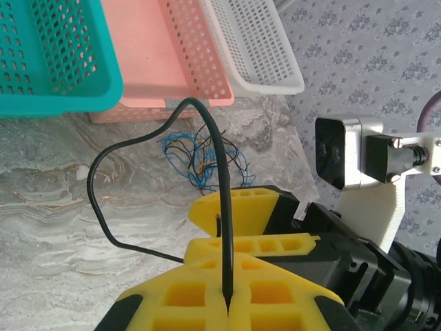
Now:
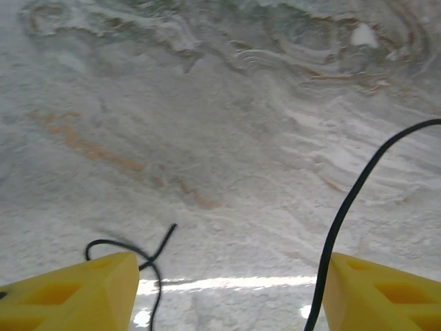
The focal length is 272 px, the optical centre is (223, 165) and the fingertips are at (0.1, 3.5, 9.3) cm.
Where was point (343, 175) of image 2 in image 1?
[94, 264]
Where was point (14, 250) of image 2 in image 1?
out of view
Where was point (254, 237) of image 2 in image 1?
out of view
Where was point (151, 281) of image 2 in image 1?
out of view
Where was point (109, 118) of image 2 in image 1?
out of view
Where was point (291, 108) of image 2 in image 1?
[41, 236]
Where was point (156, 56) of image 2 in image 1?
out of view
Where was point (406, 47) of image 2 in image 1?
[115, 171]
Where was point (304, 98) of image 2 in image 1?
[51, 225]
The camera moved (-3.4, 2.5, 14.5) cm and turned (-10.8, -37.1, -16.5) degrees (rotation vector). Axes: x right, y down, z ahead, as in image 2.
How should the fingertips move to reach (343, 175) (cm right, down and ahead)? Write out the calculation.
Match in image 1: (94, 264)
Lens distortion: small
Corrected for the turn = (94, 264) rotated by (10.8, 37.1, 16.5) degrees = (266, 191)
Disparity in x = 266 - 343 = -77 px
Pixels from centre = 266 - 223 = 43 px
Depth = (focal length * move right - pixels from centre * move ahead) / disparity = (272 * (-3.4) - 43 * 14.5) / (-77) = (-924.8 - 623.5) / (-77) = -1548.3 / (-77) = 20.1 cm
Right of the camera = (x - centre x) * depth / focal length = (343 - 223) * 20.1 / 272 = 8.9 cm
Down from the camera = (y - centre y) * depth / focal length = (175 - 165) * 20.1 / 272 = 0.7 cm
From the fingertips = (right, down, depth) - fingertips = (8.9, 0.7, 20.1) - (0.1, 3.5, 9.3) = (8.8, -2.8, 10.8) cm
Between the fingers? no
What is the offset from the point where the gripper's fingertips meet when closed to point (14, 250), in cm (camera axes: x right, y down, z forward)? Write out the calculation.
Match in image 1: out of view, so can't triangulate
Depth by eye ~ 15.5 cm
Right of the camera ~ -12.2 cm
Down from the camera ~ 4.9 cm
From the fingertips = (right, down, depth) - fingertips = (-12.2, 4.9, 15.5) - (0.1, 3.5, 9.3) = (-12.3, 1.4, 6.2) cm
Between the fingers? no
